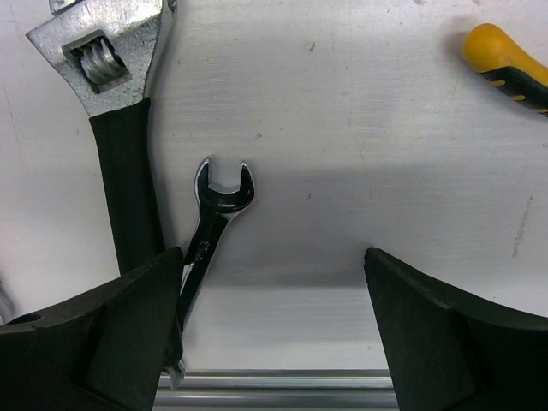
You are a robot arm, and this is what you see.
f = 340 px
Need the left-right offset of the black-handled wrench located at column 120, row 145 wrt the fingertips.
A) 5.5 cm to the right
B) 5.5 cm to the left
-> B) 5.5 cm to the left
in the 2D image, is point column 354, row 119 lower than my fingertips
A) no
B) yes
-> A) no
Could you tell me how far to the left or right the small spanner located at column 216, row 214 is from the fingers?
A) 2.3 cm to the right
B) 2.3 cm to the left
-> B) 2.3 cm to the left
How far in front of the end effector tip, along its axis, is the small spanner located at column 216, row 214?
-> 0.6 cm
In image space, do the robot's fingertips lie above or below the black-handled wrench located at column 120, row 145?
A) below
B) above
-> A) below
